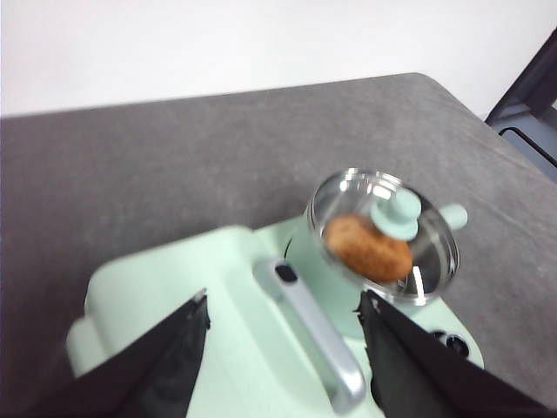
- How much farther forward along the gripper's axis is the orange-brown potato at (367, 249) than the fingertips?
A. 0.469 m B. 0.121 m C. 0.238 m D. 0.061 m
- C.
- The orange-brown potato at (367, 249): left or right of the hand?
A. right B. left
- A.
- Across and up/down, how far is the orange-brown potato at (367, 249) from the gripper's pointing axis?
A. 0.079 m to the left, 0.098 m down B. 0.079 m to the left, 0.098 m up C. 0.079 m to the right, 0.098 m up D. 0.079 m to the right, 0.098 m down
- D.
